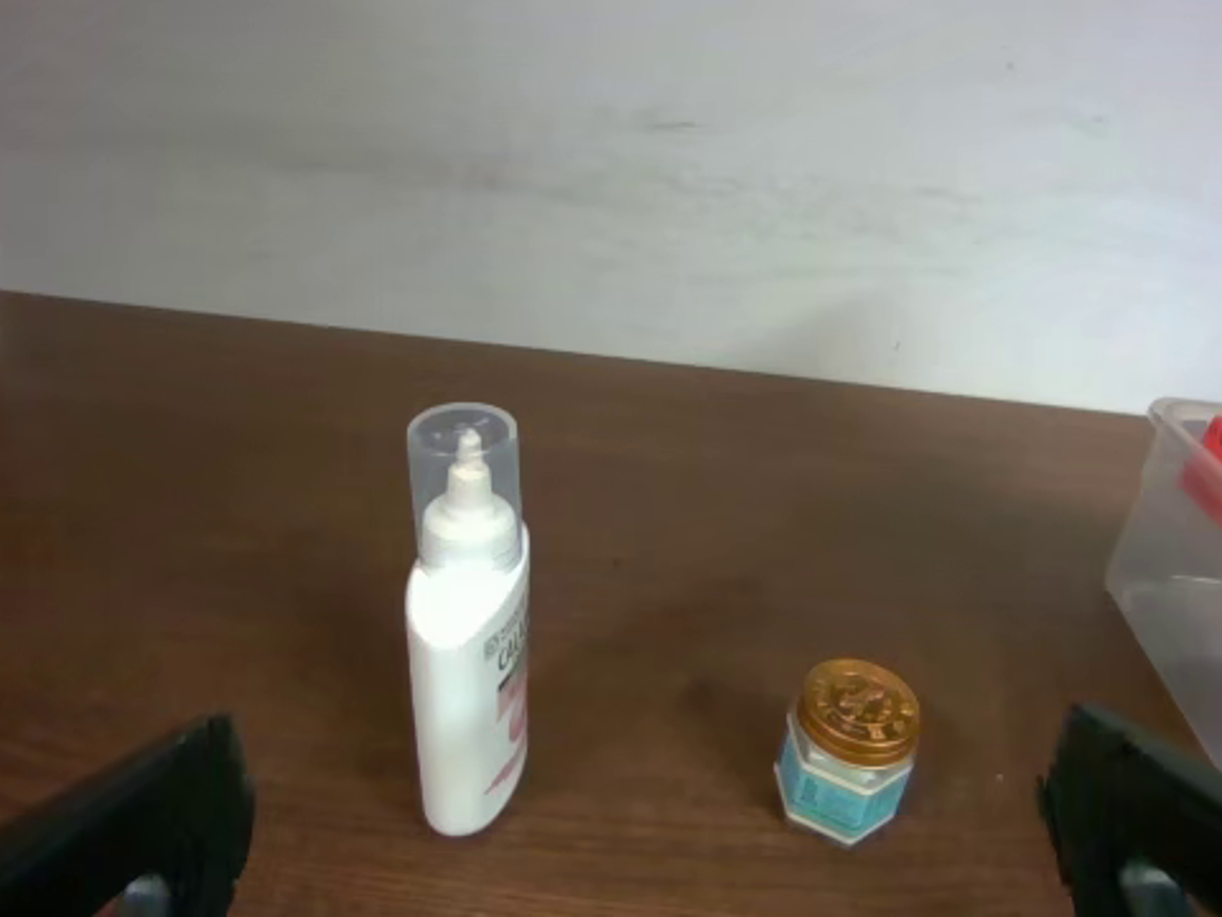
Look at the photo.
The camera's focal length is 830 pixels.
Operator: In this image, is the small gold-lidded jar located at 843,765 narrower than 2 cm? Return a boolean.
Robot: false
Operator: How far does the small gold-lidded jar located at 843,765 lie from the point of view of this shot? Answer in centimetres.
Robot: about 26.3 cm
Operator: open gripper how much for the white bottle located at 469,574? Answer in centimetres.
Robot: about 3.4 cm
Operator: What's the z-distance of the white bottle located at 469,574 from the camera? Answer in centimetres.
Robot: about 22.6 cm
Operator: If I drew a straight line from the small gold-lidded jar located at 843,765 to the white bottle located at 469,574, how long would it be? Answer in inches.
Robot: about 5.3 in
